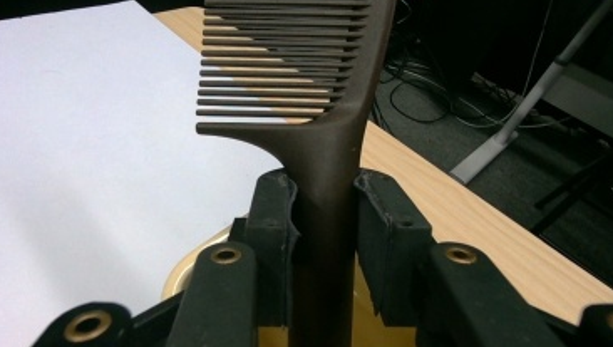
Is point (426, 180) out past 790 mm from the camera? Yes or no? No.
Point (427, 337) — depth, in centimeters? 7.2 cm.
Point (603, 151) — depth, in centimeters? 155.9 cm.
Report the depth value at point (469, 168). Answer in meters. 1.337 m.
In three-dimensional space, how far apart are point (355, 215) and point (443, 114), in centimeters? 164.1 cm.
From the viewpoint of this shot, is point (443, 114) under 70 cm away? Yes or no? No.
